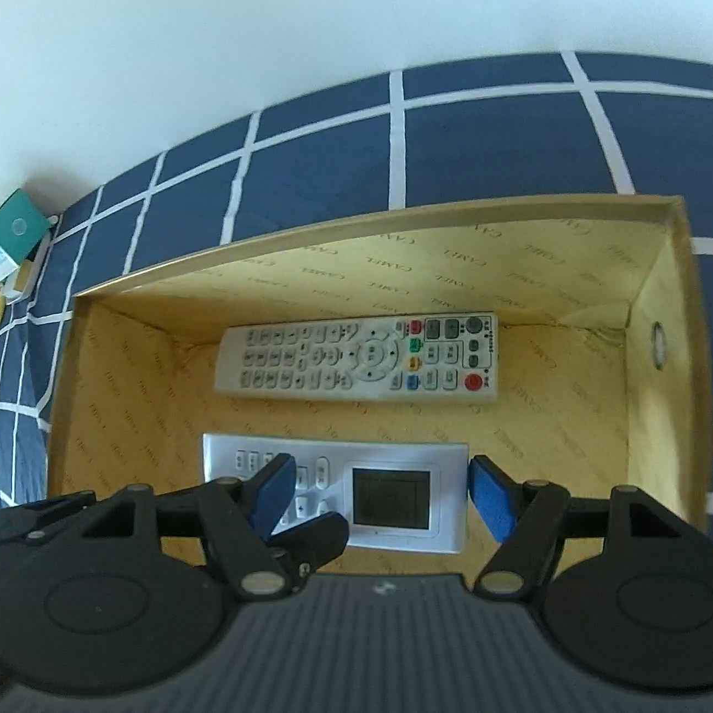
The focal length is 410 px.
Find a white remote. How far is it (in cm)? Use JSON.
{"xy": [357, 360], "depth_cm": 21.6}
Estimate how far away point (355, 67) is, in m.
0.303
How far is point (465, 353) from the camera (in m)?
0.198
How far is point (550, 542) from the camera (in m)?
0.067
